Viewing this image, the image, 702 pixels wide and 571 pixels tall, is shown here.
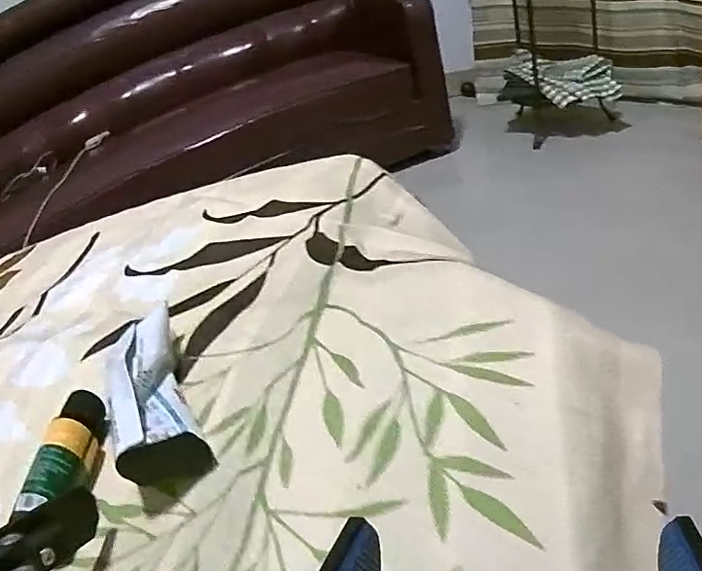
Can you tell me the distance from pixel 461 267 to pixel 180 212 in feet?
0.891

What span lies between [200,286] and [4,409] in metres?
0.131

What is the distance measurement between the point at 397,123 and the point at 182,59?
32.42 inches

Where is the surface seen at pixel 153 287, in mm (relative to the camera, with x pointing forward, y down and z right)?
(355, -2, -122)

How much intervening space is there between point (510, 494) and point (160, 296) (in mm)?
249

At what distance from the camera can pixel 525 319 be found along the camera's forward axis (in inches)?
8.42

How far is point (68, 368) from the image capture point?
284 mm

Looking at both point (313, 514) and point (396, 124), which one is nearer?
point (313, 514)

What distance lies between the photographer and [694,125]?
5.633 feet

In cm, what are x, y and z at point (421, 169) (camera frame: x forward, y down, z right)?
(185.6, -36.2, 20.8)

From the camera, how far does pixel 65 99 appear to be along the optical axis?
6.317 ft

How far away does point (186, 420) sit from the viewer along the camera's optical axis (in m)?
0.203

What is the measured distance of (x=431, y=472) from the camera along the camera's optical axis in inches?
6.51

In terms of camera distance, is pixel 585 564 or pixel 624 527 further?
pixel 624 527

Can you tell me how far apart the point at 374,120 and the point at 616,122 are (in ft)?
2.682

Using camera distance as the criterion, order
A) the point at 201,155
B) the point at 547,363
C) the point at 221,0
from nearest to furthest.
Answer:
the point at 547,363 → the point at 201,155 → the point at 221,0

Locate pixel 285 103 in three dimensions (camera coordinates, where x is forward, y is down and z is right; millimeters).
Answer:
(1681, -521, -209)

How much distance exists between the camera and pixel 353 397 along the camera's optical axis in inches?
8.07

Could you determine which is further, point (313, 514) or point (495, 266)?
point (495, 266)

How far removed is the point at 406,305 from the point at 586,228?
1.242 meters

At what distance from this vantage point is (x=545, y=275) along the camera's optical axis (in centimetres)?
124.5

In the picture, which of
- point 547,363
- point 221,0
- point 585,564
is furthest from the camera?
point 221,0

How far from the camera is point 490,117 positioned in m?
2.122
